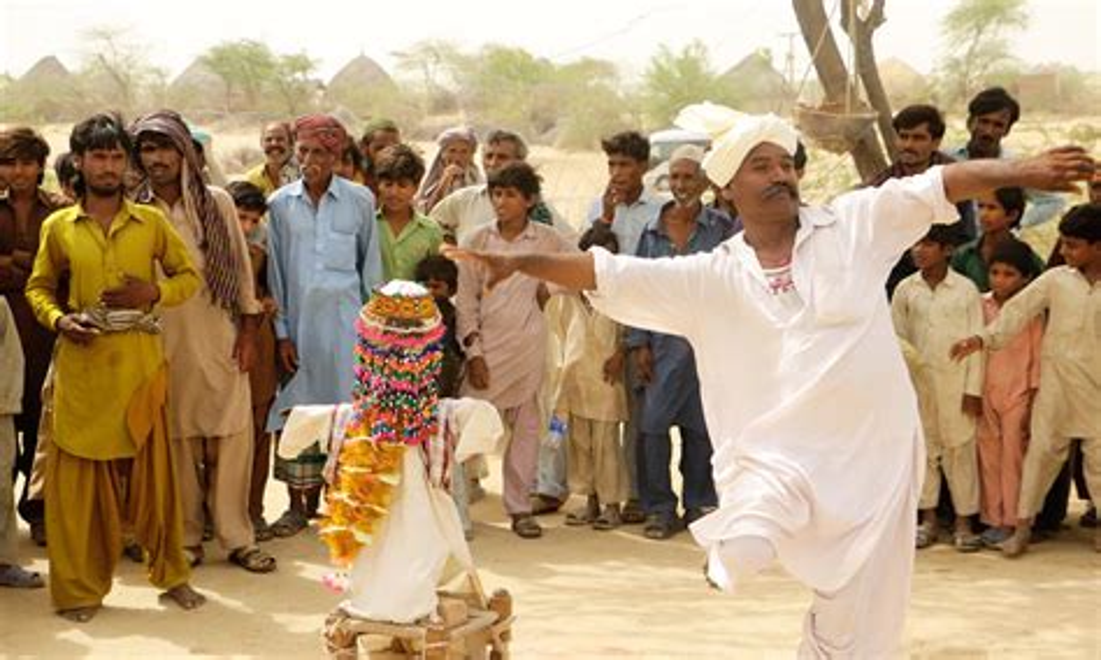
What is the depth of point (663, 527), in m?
8.797
